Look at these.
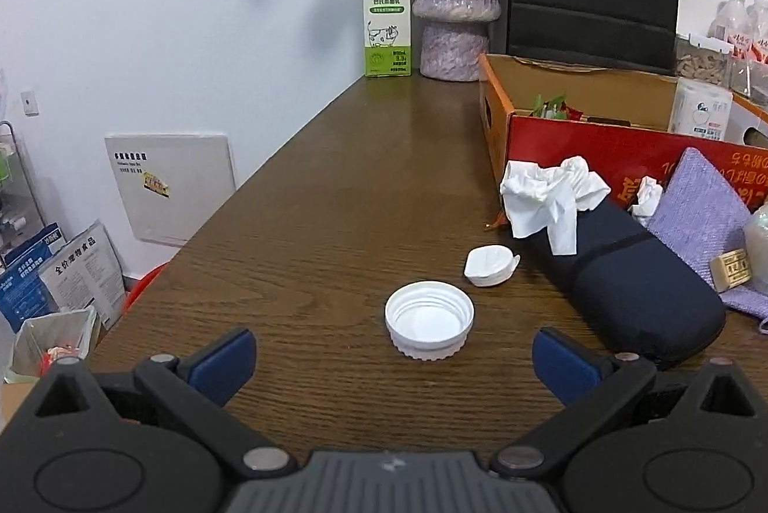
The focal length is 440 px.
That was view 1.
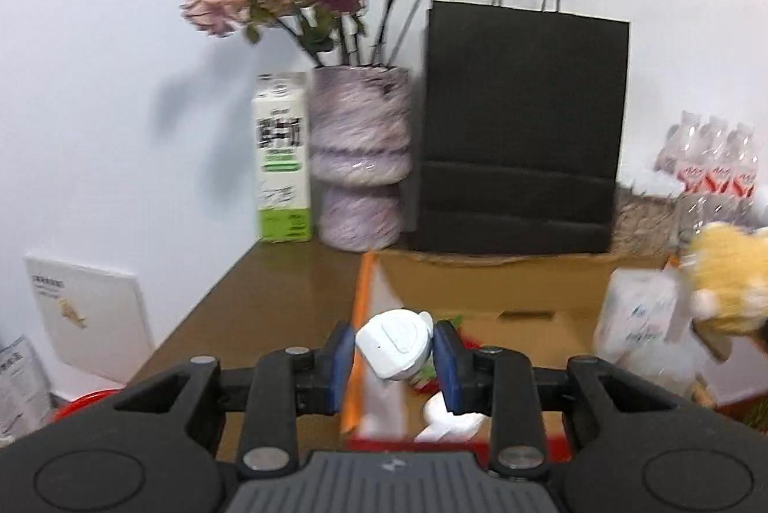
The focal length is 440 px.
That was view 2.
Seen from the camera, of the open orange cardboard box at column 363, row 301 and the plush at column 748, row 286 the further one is the open orange cardboard box.
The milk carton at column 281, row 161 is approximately 0.070 m in width.
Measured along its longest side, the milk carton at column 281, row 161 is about 0.234 m.
